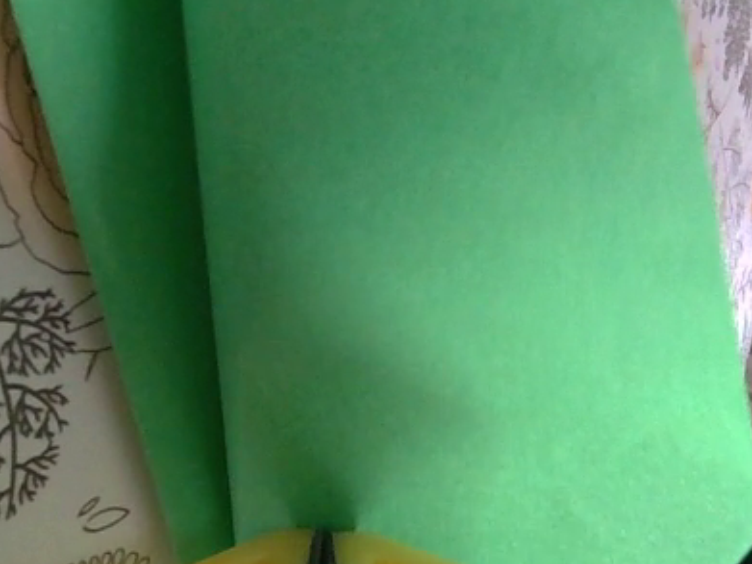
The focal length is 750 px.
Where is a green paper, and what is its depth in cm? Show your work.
Pixel: (477, 335)
Edge pixels: (207, 256), (713, 206)
Size in pixels = √((713 - 207)² + (256 - 206)²) = 508 px
True size ≈ 6.0 cm
Depth = focal length × true size / size in pixels = 750 × 6.0 / 508 = 8.9 cm
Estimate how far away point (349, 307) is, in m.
0.08
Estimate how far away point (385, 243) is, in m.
0.08
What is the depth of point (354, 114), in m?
0.08
